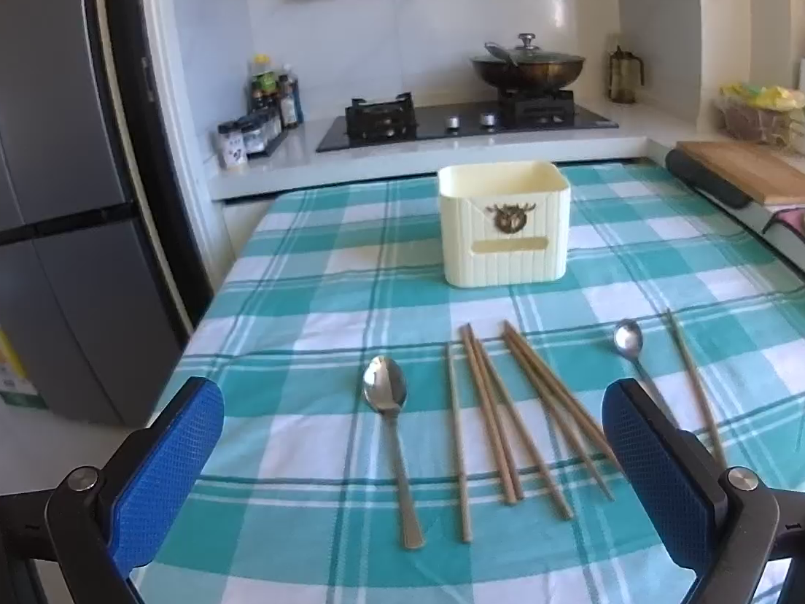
**Question:** Which way along the image's horizontal axis does the grey fridge at 125,309 need to go to meet the metal spoon at 384,388? Pick left or right.
A) left B) right
**Answer:** B

**Question:** The grey fridge at 125,309 is the target. Which way does the cream utensil holder at 502,214 have to move in the image to reach it, right or left?
A) left B) right
**Answer:** A

**Question:** From the cream utensil holder at 502,214, which vertical direction in the image leads to the metal spoon at 384,388? Pick up or down.
A) down B) up
**Answer:** A

**Question:** To reach the grey fridge at 125,309, which is stationary, would the cream utensil holder at 502,214 move closer to the camera or farther from the camera?
A) closer B) farther
**Answer:** B

**Question:** Which way, closer to the camera or farther from it, must the metal spoon at 384,388 be carried to arrive at the grey fridge at 125,309?
A) farther B) closer
**Answer:** A

**Question:** Hey, quick question: would the cream utensil holder at 502,214 be narrow enough for the gripper if the fingers open to 0.1 meters?
A) No B) Yes
**Answer:** A

**Question:** Hey, in this wrist-cam shot, is the grey fridge at 125,309 down or up from the cream utensil holder at 502,214?
A) up B) down
**Answer:** B

